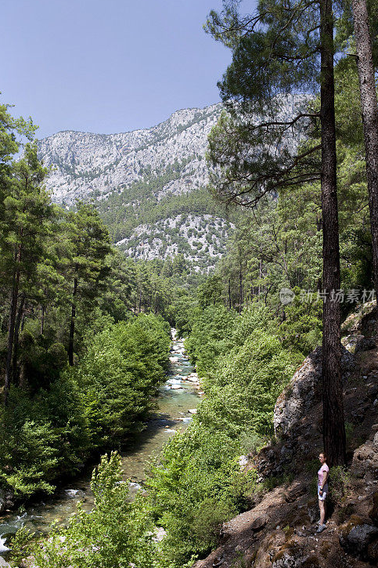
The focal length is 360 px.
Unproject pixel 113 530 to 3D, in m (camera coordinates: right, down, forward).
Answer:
(-1.41, 4.63, 6.54)

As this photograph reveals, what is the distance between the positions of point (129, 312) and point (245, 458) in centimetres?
4819

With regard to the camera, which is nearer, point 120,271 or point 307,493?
point 307,493

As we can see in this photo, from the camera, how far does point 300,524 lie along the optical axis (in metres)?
6.74

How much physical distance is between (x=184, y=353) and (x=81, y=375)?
47.2 m

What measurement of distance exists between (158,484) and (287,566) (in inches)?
224

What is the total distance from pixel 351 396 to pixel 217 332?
2382 cm

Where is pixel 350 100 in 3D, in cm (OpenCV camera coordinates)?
(423, -479, 941)

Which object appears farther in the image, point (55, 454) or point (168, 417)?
point (168, 417)

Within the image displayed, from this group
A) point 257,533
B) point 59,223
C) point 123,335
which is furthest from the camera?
point 123,335

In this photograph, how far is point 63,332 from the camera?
93.1 feet

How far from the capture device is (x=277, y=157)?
8809mm

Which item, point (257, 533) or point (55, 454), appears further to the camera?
point (55, 454)

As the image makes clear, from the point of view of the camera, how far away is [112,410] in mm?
20807

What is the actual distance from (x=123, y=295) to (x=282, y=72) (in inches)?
2125

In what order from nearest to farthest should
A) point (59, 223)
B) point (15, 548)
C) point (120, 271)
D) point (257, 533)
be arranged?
point (15, 548)
point (257, 533)
point (59, 223)
point (120, 271)

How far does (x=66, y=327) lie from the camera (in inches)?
1140

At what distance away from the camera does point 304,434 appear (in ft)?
34.1

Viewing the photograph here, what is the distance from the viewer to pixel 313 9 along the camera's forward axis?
7714mm

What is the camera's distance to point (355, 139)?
8683mm

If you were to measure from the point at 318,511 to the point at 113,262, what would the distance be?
54.3 metres

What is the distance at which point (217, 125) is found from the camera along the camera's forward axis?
31.0 ft

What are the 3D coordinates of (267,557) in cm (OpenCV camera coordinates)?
(150, 524, 662)
